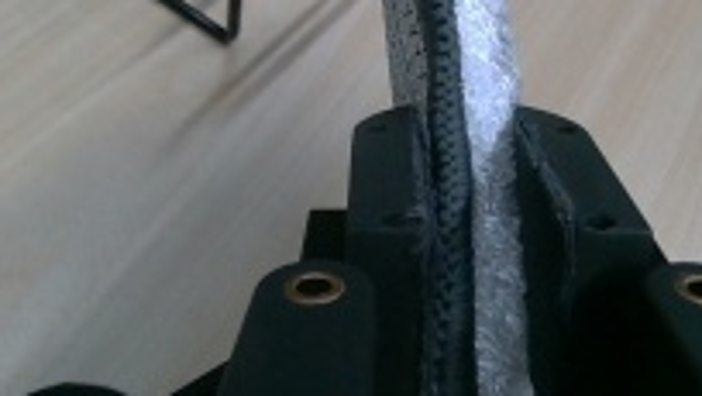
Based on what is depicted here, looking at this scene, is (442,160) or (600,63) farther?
(600,63)

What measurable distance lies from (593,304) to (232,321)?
134mm

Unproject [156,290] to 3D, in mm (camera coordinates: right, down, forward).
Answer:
(-50, 24, 200)

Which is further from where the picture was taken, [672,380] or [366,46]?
[366,46]

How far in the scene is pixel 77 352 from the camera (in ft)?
0.620

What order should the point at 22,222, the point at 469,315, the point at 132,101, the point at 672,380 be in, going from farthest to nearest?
1. the point at 132,101
2. the point at 22,222
3. the point at 469,315
4. the point at 672,380

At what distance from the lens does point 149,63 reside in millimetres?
232

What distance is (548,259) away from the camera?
0.281 ft

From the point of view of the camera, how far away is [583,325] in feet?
0.264

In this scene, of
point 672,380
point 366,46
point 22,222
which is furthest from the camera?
point 366,46

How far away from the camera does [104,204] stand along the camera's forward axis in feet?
0.682

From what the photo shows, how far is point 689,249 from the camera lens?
23.7 centimetres

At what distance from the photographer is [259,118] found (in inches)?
9.06

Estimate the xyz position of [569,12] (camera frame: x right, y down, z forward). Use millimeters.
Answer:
(85, -72, 280)

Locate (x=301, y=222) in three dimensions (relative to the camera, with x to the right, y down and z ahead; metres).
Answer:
(-0.014, 0.006, 0.216)

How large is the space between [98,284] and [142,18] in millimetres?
89

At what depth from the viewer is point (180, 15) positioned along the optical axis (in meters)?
0.243

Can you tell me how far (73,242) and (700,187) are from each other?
0.652ft

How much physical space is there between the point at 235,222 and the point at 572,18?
155 mm

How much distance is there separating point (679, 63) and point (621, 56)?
1.01 inches

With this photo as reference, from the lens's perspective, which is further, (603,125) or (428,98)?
(603,125)

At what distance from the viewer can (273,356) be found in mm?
65

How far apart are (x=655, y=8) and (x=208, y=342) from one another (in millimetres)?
218
